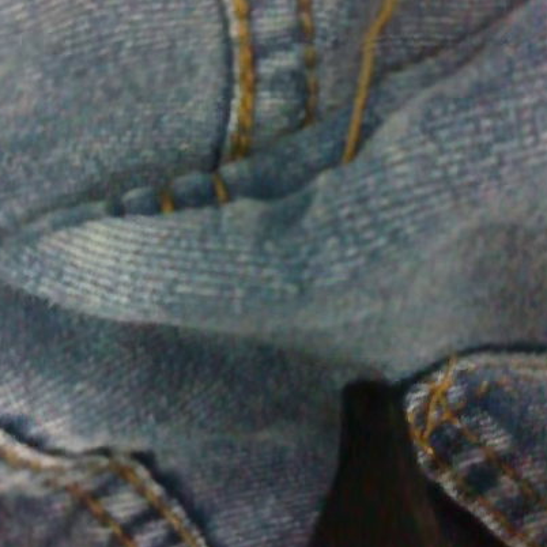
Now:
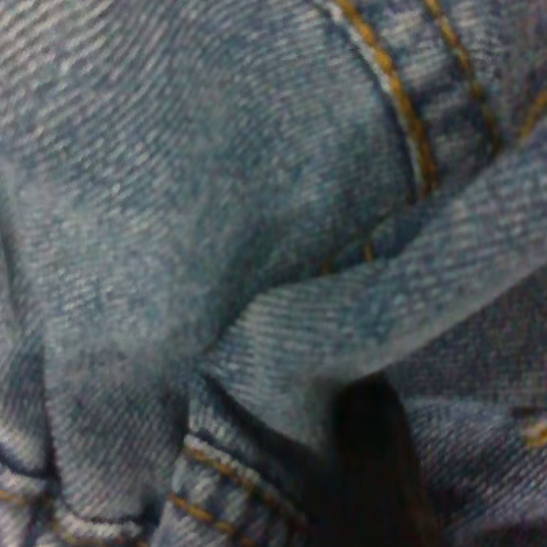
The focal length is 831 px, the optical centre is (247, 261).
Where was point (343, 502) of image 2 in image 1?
on the gripper
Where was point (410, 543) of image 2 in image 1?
on the gripper
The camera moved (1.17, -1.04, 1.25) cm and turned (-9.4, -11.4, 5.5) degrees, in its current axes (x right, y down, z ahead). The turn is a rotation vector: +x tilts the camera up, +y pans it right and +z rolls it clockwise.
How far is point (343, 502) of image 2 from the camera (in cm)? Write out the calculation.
In image 1: it moves with the camera, so can't triangulate
Estimated depth ≈ 9.3 cm
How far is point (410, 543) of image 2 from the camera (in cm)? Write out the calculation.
In image 1: it moves with the camera, so can't triangulate
Estimated depth ≈ 8.5 cm
